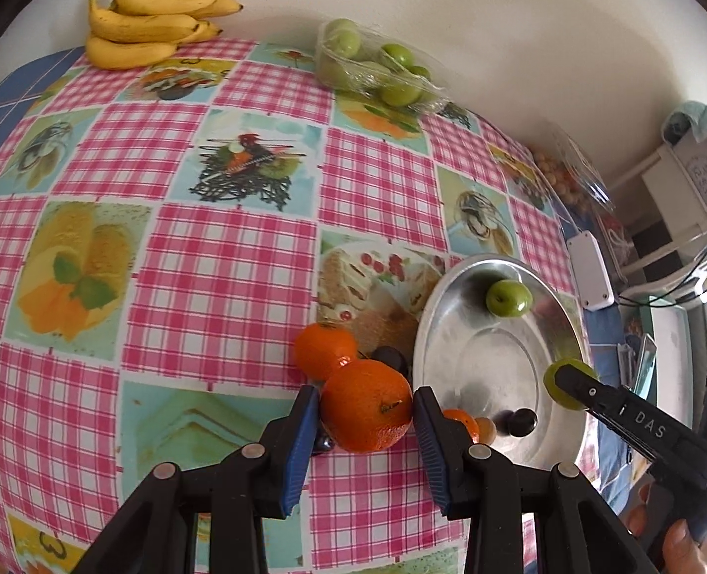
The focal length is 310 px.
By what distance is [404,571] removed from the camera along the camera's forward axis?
145mm

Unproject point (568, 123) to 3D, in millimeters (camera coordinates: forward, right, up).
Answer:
(420, 410, 333)

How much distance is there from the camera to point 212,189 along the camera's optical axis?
212 mm

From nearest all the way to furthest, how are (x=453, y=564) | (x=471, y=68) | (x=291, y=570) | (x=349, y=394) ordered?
1. (x=349, y=394)
2. (x=291, y=570)
3. (x=453, y=564)
4. (x=471, y=68)

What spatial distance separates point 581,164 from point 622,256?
295 millimetres

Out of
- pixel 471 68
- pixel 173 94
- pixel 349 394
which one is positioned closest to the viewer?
pixel 349 394

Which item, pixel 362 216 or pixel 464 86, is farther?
pixel 464 86

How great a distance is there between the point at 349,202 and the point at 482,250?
0.484ft

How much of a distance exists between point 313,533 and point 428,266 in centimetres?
22.6

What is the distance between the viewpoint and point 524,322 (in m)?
0.281

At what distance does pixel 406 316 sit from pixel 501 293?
0.092 meters

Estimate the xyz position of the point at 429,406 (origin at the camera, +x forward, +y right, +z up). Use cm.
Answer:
(9.5, 2.6, -4.0)

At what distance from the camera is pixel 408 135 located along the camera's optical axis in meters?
0.324

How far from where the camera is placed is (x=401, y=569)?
0.145m

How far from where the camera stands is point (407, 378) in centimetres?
19.5

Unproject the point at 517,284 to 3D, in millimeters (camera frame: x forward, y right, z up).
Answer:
(248, 148, 5)

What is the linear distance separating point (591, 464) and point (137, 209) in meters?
0.555

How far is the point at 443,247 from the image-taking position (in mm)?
275

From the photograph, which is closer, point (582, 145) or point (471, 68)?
point (471, 68)

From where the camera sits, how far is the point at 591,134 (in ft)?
1.395

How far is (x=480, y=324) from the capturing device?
0.843ft

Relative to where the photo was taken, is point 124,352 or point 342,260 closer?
point 124,352

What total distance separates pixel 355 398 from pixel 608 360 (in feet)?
1.555
